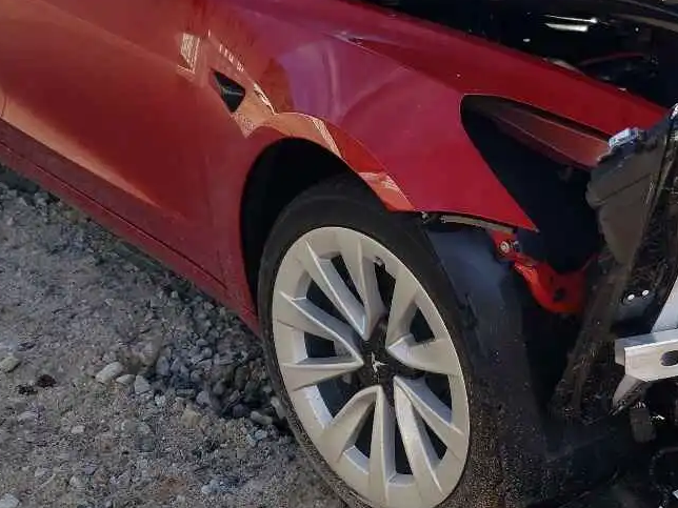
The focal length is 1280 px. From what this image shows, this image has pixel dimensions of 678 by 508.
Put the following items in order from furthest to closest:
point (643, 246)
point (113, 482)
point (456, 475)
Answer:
1. point (113, 482)
2. point (456, 475)
3. point (643, 246)

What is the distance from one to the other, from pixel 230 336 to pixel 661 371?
1843 millimetres

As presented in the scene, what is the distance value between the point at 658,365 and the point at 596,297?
182mm

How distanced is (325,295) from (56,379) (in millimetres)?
1164

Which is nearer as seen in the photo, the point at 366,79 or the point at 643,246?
the point at 643,246

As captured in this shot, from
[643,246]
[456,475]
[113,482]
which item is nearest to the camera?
[643,246]

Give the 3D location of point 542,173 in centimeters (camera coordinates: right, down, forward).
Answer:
(40, -16, 249)

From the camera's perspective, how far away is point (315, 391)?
3006 mm

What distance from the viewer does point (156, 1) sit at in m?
3.25

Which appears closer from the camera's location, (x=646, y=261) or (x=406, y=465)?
(x=646, y=261)

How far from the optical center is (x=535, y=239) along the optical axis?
2.41 meters

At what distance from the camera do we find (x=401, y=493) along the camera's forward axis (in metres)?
2.77

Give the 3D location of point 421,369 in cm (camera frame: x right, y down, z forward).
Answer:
(17, 23, 264)

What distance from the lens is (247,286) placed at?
10.5 feet

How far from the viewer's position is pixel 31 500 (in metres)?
3.22

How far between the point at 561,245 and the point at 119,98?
59.8 inches

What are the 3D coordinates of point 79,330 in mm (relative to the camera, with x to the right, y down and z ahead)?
(-757, 221, 3957)

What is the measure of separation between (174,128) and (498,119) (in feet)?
3.46

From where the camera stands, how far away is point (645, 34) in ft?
8.58

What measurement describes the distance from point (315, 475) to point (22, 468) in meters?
0.75

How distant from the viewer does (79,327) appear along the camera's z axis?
13.0ft

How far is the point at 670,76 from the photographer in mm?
2620

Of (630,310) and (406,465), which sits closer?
(630,310)
